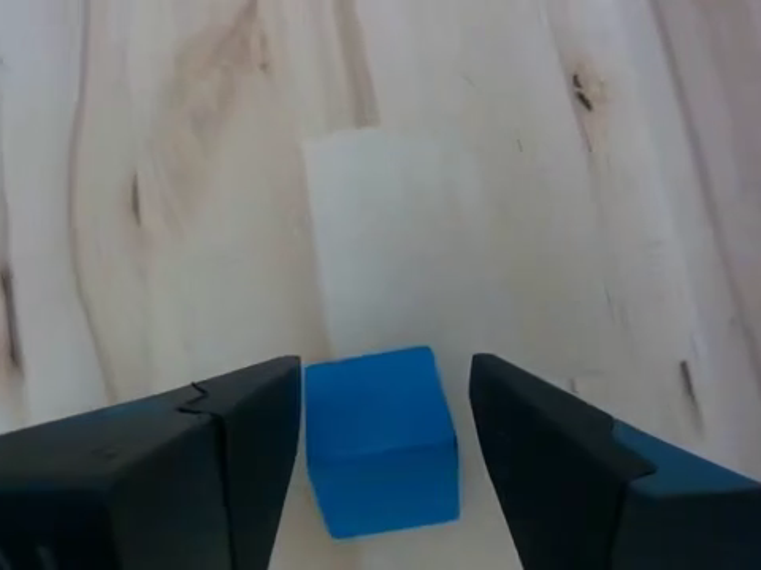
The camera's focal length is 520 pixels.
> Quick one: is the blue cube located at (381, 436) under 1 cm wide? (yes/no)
no
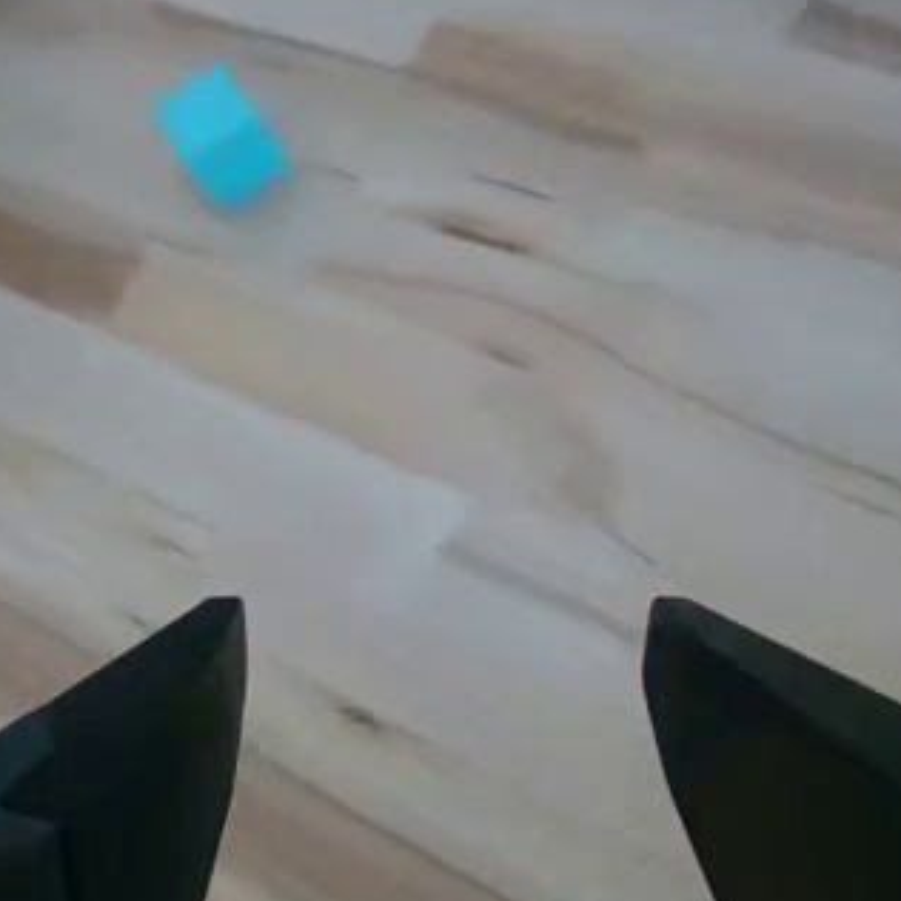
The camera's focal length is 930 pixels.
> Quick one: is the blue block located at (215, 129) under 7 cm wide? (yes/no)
yes
